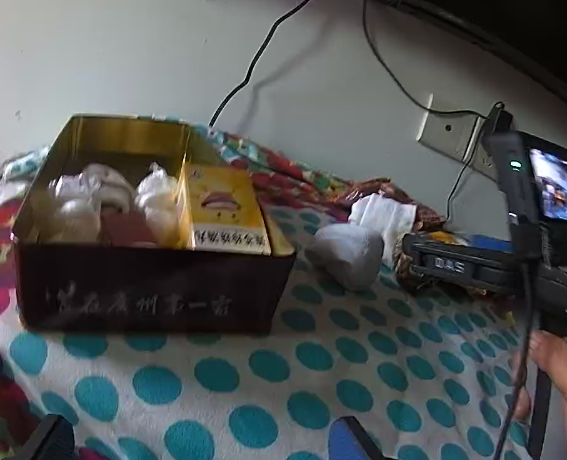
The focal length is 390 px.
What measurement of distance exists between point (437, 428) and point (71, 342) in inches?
8.48

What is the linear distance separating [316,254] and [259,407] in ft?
0.51

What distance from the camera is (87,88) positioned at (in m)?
0.60

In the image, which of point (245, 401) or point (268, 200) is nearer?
point (245, 401)

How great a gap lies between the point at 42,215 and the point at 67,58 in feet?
1.81

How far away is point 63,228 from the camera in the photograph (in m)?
0.19

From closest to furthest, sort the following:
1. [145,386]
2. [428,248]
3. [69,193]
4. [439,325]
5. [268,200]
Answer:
[145,386] < [69,193] < [428,248] < [439,325] < [268,200]

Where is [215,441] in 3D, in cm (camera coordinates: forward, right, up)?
(15.0, -2.8, -9.3)

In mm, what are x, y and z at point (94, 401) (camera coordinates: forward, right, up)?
(150, -87, -79)

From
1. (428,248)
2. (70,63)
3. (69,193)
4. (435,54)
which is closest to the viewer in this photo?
(69,193)

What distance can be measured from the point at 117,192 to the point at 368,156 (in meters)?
0.44

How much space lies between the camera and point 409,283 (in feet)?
1.12

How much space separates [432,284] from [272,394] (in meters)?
0.25

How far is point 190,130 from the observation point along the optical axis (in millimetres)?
462

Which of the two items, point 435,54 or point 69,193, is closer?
point 69,193

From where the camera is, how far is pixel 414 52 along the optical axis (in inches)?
20.99

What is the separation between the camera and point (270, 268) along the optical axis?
201mm

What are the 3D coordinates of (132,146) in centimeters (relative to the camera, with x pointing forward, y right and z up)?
(45.2, -18.3, 11.1)

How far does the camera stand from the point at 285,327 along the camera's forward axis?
237 mm

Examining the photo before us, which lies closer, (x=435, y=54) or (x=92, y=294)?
(x=92, y=294)

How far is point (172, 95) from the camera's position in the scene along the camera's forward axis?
59.8 cm

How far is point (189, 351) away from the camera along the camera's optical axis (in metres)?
0.19

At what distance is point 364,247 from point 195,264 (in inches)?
5.98
